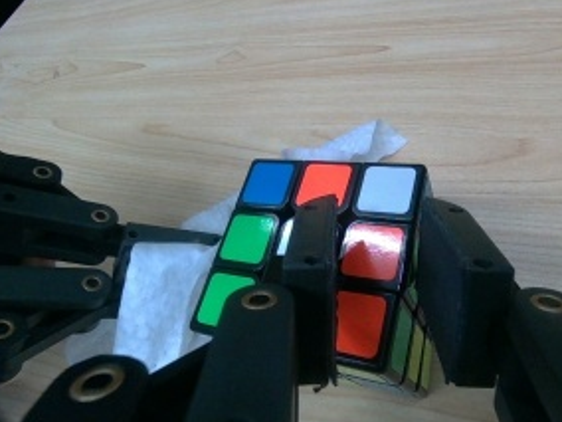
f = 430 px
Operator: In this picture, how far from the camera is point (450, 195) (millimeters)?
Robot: It's roughly 165mm from the lens.
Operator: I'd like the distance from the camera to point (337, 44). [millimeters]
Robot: Looks like 240mm.
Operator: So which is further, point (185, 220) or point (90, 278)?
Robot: Point (185, 220) is further away.
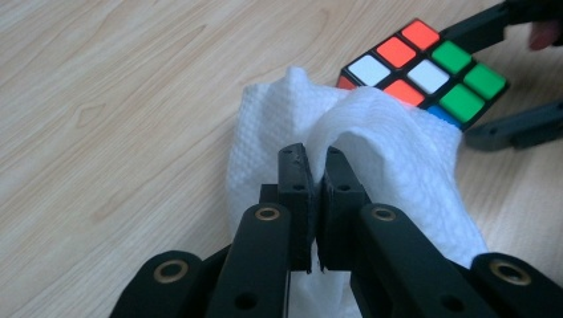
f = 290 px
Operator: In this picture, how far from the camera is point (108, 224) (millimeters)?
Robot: It's roughly 152mm from the lens.
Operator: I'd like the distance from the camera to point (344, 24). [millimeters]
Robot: Looks like 220mm.
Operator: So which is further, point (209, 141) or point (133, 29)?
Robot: Point (133, 29) is further away.
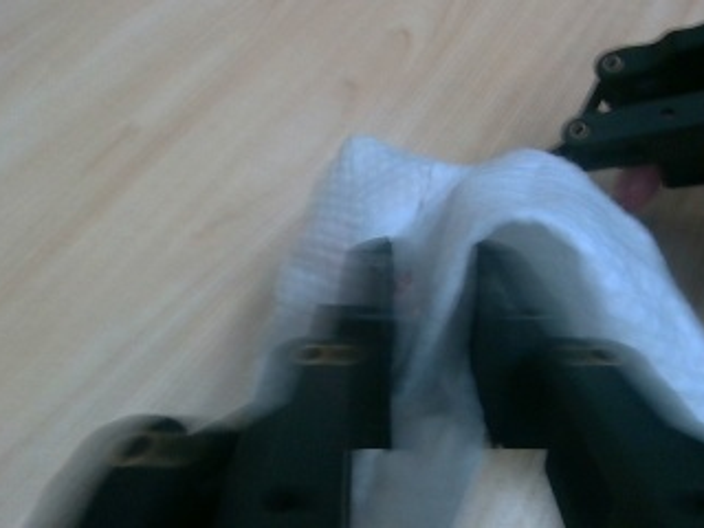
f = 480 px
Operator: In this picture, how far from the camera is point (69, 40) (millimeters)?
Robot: It's roughly 231mm from the lens.
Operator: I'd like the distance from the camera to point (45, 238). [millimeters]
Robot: Looks like 187mm.
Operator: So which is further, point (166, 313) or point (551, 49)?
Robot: Point (551, 49) is further away.
